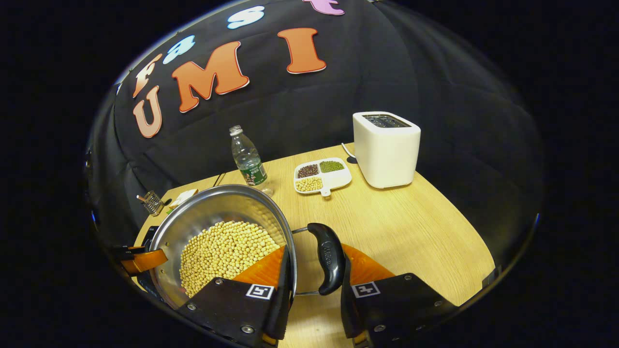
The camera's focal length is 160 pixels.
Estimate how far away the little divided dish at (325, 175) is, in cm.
45.2
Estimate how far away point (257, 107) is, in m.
0.562
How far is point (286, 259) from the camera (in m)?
0.104
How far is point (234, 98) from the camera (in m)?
0.512
